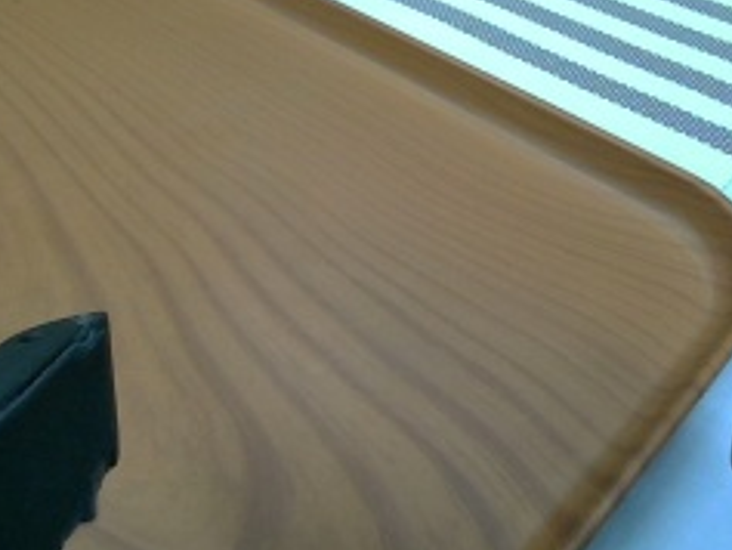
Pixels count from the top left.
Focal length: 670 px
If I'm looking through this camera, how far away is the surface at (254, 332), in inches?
6.4 in.
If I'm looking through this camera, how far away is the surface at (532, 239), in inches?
7.0 in.
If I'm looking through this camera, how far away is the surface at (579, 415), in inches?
5.7 in.
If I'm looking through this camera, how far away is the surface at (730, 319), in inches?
6.1 in.
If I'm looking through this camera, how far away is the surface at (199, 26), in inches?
9.9 in.
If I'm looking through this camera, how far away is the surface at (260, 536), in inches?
5.1 in.
